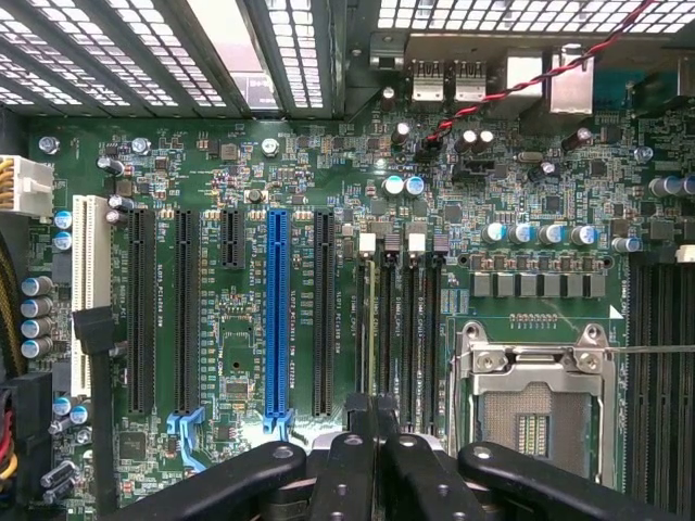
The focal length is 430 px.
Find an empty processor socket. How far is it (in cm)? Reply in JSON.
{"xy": [532, 419], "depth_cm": 19.3}
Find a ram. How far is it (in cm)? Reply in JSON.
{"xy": [371, 325], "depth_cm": 19.1}
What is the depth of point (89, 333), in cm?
17.3
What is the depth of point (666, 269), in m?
0.193
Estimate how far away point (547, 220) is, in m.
0.195
